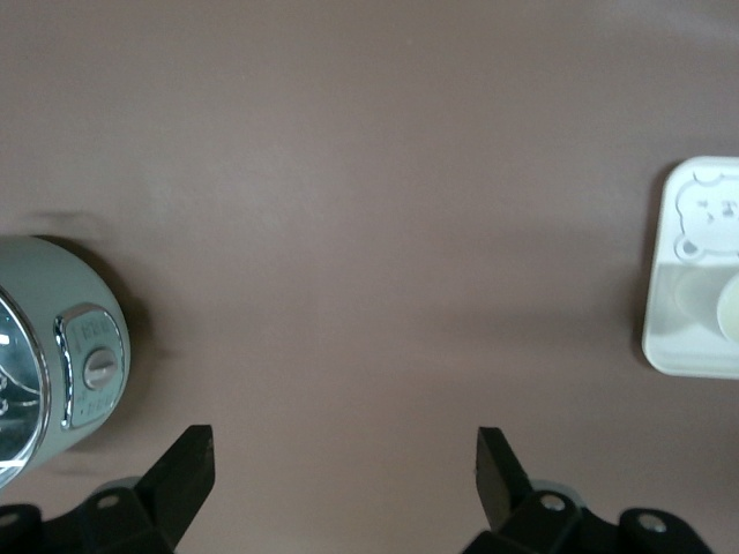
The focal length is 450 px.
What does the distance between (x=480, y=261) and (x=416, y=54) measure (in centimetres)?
22.2

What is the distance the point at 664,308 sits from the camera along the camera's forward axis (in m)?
0.464

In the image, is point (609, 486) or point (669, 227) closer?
point (669, 227)

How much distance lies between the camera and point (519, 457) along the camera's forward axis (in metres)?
0.504

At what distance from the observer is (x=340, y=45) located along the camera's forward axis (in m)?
0.458

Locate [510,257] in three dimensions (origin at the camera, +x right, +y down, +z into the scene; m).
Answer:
(0.146, -0.026, 0.474)

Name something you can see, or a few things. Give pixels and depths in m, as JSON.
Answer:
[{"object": "pot", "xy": [52, 346], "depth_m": 0.396}]

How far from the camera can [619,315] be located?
0.473 m

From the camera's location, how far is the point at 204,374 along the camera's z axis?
0.522m

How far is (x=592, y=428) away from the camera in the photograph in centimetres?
49.3

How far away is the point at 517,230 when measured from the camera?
0.470m

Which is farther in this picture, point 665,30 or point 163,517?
point 665,30

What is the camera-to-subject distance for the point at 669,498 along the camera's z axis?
0.497 m

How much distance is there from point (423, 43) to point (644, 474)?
0.525 metres

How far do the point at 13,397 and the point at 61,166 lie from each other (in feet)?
0.843

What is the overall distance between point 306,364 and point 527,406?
0.824 feet

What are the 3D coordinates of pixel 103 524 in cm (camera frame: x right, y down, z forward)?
(-5.8, 5.3, 9.6)

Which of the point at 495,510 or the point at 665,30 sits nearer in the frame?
the point at 495,510
